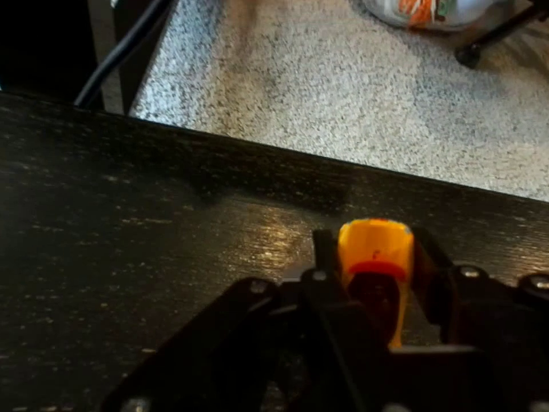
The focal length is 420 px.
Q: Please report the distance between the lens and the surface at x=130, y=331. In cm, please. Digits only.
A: 18.1
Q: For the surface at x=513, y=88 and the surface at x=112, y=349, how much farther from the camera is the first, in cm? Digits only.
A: 88.0
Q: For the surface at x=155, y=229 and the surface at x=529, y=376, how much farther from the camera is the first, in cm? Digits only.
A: 13.0
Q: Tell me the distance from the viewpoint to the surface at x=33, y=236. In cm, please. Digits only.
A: 19.0
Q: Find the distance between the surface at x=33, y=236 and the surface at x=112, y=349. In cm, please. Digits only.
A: 6.2
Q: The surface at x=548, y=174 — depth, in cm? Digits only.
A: 92.5
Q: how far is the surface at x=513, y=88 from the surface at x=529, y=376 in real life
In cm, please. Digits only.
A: 118.3
